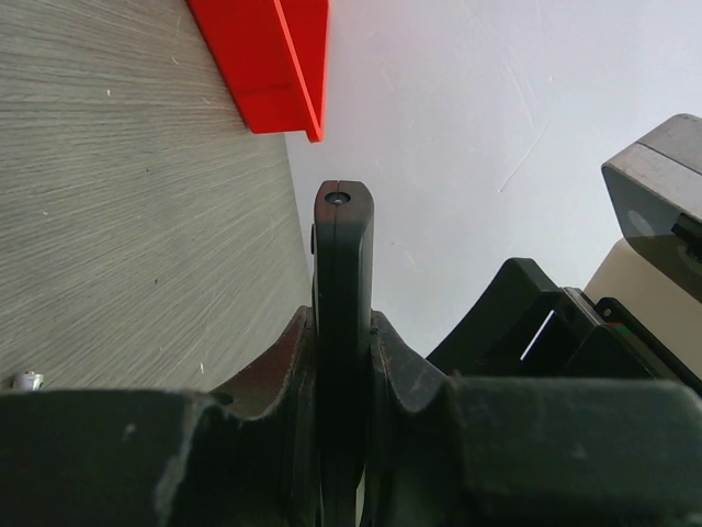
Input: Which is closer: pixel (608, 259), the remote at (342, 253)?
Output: Should be the remote at (342, 253).
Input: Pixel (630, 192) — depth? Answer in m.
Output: Approximately 0.114 metres.
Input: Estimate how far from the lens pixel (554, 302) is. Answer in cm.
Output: Depth: 14.7 centimetres.
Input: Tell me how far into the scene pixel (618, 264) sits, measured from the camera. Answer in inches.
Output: It's roughly 5.7 inches from the lens.
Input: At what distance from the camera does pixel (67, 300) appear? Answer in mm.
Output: Its depth is about 204 millimetres.
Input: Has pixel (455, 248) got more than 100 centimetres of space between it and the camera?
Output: No
